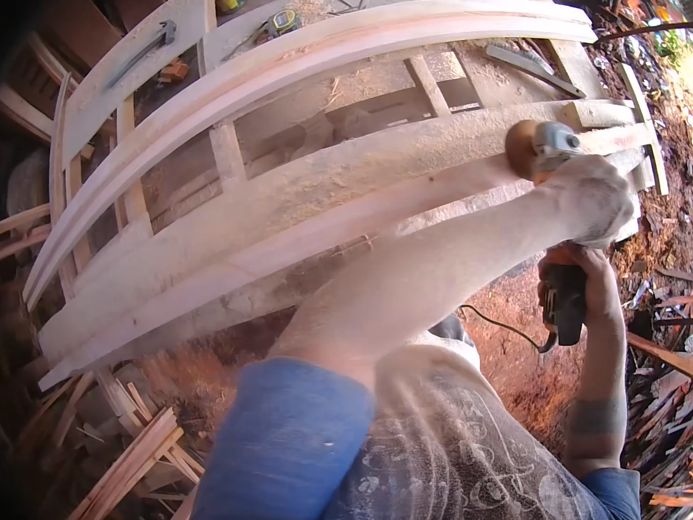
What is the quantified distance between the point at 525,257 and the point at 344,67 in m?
0.47

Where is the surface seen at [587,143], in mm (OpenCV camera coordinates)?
(380, -199, 302)

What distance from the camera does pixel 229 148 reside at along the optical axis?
0.49 m

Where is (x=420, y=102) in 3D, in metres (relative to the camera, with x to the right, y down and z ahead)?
(0.189, -0.439, 0.672)

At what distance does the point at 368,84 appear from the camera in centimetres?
119.0

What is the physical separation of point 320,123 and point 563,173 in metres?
0.73

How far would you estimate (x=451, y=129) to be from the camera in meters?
0.41

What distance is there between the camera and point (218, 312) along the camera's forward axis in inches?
18.31

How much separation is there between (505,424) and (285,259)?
1.005 feet

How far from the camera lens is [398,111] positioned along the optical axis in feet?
2.31

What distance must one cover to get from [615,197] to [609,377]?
22.1 centimetres

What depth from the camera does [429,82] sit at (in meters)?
0.45

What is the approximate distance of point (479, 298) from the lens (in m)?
1.28

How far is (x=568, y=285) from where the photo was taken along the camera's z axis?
0.802 ft

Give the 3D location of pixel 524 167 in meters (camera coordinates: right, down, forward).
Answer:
(0.234, -0.129, 0.311)

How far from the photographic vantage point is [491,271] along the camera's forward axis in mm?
193
